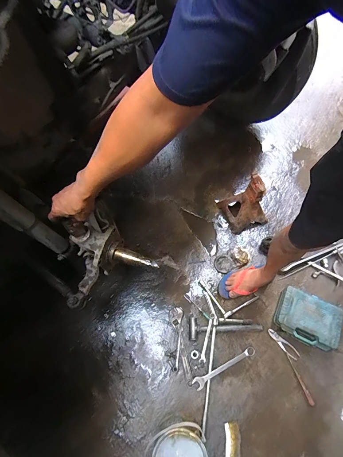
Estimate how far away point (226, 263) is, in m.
1.153
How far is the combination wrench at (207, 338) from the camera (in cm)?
101.8
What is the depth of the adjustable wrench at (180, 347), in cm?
101.5
